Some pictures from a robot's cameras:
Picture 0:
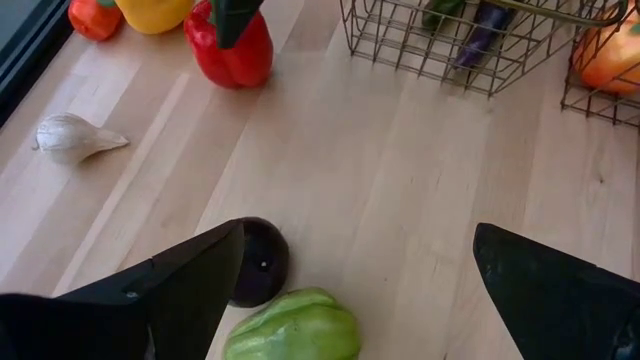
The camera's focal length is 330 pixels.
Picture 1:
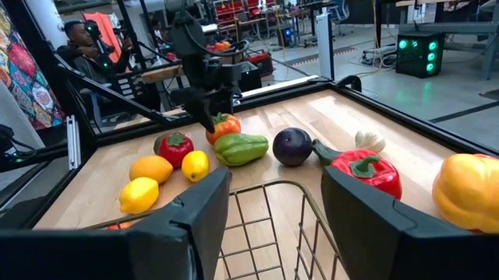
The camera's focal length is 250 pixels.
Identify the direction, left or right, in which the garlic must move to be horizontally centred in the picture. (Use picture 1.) left
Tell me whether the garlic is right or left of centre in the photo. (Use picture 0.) left
